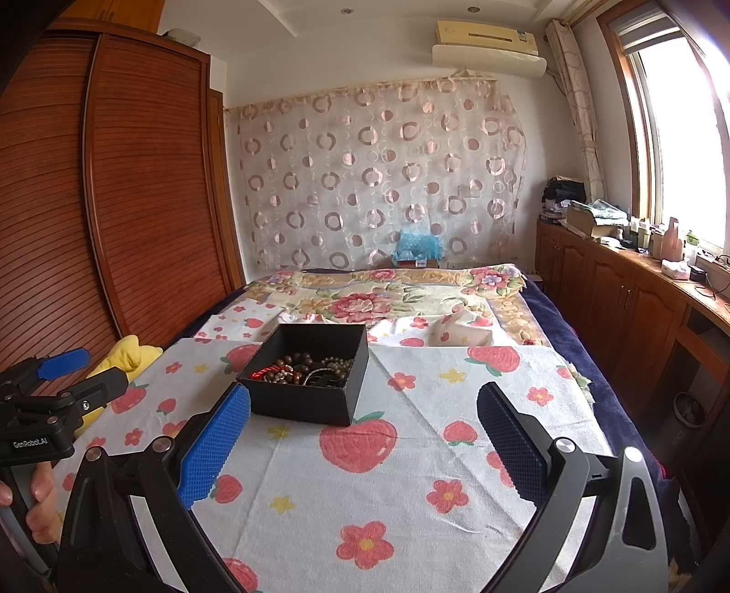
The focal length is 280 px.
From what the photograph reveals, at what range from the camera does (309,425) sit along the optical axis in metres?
0.290

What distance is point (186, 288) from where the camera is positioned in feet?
3.528

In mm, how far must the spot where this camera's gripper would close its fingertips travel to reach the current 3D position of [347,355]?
255

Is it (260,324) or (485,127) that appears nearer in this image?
(260,324)

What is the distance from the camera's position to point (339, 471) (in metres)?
0.232

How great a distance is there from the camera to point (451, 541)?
154 mm

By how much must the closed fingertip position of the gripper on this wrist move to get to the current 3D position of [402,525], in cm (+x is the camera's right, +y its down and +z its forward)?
(3.0, 14.0, 4.7)

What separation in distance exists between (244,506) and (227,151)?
255.7 centimetres

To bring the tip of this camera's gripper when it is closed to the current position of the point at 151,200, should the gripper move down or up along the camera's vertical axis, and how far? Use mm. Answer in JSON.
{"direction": "up", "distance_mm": 458}

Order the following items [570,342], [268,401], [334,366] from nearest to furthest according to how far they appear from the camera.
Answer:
[268,401], [334,366], [570,342]

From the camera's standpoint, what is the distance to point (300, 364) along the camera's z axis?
1.233ft

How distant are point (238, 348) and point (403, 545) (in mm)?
398

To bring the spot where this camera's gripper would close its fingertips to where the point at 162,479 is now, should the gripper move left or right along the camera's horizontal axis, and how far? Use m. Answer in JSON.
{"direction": "left", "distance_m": 0.051}

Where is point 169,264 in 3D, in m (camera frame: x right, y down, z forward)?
(-0.813, -0.180, 0.960)

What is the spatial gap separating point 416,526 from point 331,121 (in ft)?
7.476

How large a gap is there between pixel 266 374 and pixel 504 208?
2096 mm

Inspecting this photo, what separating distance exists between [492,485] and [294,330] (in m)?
0.313

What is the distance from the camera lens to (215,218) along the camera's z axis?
124.3 cm

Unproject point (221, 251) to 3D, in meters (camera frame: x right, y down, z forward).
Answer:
(-0.748, -0.295, 1.320)

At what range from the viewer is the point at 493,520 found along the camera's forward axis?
0.533 ft

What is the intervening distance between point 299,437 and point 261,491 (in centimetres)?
7.8

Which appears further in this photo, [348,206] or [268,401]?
[348,206]

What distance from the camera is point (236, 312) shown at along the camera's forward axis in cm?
110.7

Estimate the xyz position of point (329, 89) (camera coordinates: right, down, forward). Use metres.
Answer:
(-0.265, -1.692, 1.686)

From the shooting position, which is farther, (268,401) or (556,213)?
(556,213)

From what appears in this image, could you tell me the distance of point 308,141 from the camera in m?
1.871

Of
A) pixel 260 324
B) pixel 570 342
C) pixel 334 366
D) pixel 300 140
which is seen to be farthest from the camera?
pixel 300 140
